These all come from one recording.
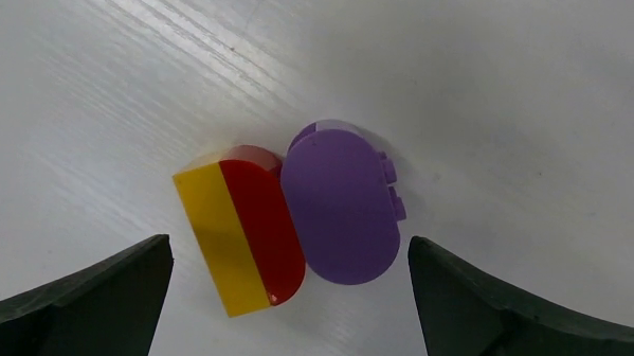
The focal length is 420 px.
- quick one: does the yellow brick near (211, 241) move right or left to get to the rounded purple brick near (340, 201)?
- right
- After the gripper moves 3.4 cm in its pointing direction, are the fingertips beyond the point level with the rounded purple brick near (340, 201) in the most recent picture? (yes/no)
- yes
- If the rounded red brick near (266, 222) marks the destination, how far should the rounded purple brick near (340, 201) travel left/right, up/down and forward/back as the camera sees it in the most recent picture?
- 2.8 cm left; 0.8 cm down; 0.4 cm forward
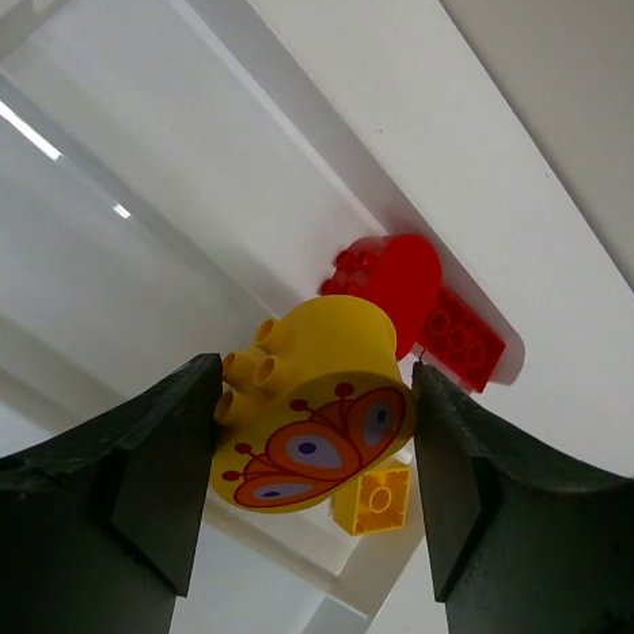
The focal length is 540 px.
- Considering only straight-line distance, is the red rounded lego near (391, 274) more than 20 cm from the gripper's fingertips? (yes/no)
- no
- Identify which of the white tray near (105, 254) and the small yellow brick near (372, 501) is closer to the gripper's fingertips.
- the white tray
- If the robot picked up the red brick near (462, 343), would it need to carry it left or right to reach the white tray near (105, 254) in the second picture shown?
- left
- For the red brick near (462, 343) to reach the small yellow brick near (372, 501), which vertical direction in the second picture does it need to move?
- down
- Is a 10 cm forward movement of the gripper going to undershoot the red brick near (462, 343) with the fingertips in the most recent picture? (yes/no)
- no
